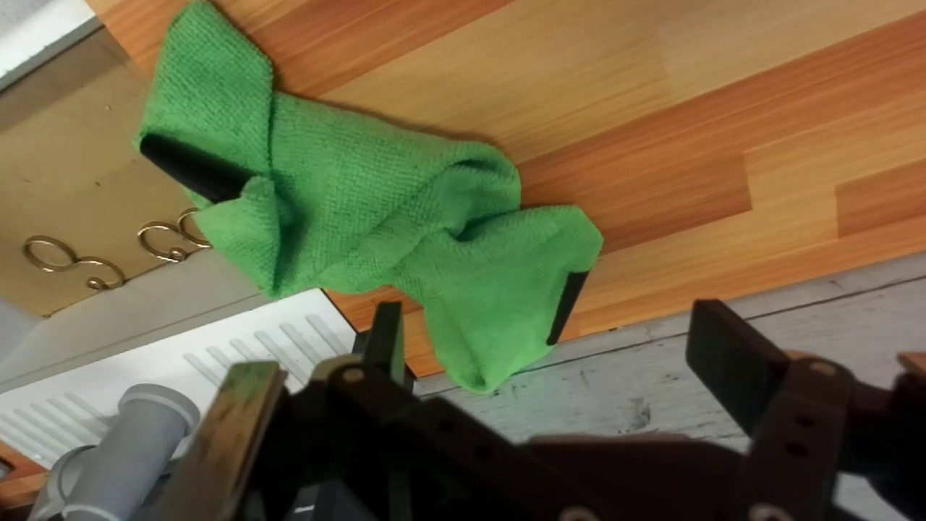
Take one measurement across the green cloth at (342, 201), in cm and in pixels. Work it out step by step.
Physical span: about 20.0 cm
Endpoints: (148, 101), (568, 317)
Span in pixels = sqrt((568 - 148)^2 + (317 - 101)^2) = 472 px
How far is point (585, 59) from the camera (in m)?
0.196
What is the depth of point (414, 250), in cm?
22.7
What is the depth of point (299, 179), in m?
0.213
